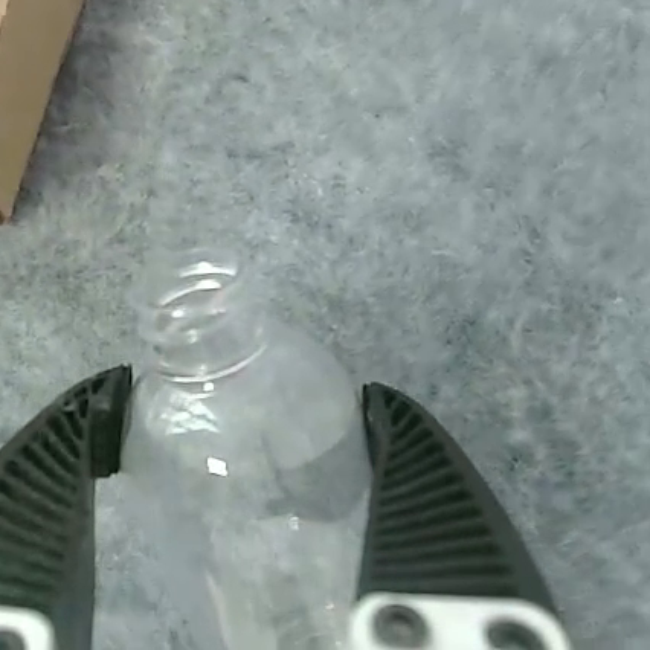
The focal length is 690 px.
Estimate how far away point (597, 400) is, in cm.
19.7
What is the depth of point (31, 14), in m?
0.177
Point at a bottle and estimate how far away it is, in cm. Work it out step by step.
Position in the image: (244, 458)
Edge pixels: (124, 449), (365, 449)
Apparent size = 365 - 124 = 241 px
Actual size ≈ 4.5 cm
Distance from the camera = focal length × actual size / apparent size = 690 × 4.5 / 241 = 12.9 cm
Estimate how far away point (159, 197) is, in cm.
20.9
